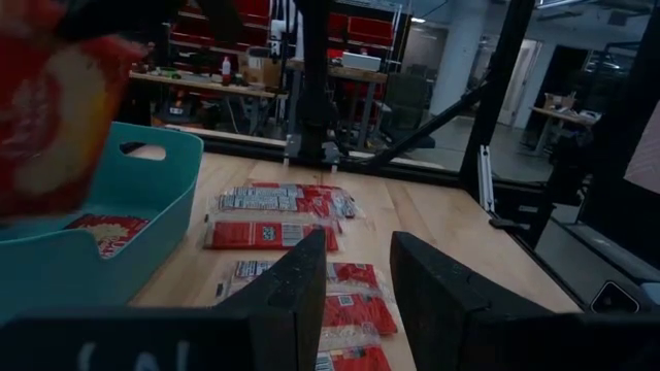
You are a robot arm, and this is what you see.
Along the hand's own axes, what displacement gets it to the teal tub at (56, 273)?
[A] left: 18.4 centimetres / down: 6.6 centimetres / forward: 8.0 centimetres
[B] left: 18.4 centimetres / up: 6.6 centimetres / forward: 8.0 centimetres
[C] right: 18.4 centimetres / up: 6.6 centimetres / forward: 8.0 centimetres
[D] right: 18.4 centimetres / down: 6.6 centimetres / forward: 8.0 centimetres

[A]

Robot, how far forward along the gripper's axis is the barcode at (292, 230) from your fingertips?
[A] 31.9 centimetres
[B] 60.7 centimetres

[A]

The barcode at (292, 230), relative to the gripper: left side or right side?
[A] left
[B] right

[A]

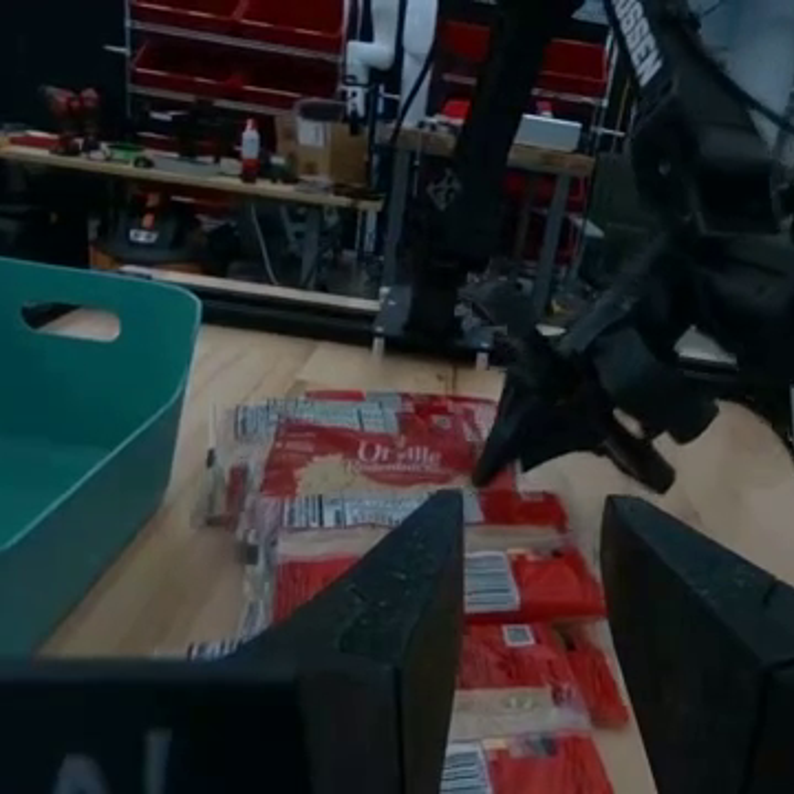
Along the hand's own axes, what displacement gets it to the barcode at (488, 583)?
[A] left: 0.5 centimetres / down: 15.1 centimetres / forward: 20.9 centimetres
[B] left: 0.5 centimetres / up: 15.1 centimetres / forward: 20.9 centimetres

[A]

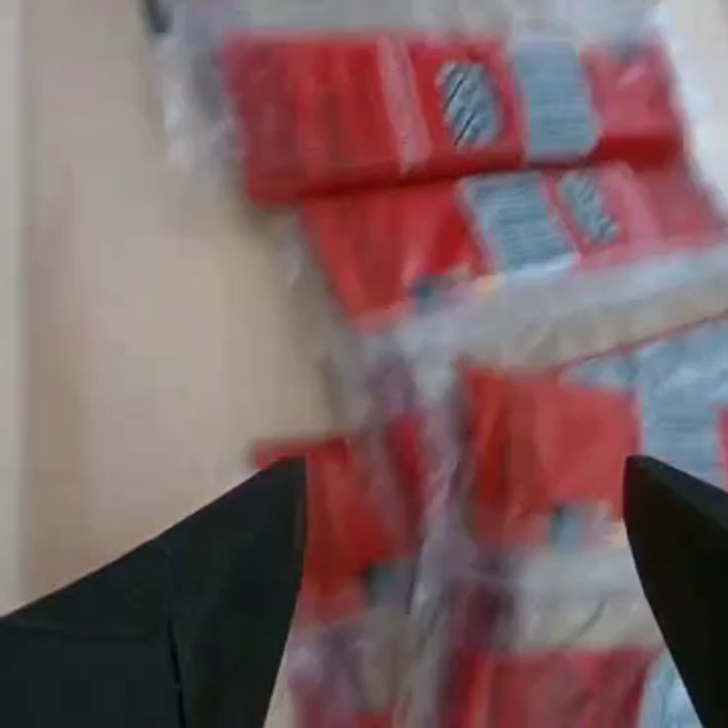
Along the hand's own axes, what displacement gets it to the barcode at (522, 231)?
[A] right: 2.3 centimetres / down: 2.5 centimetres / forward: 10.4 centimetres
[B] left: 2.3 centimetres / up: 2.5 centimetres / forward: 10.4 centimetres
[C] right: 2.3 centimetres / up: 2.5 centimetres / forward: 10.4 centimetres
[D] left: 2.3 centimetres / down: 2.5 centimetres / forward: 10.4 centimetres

[C]

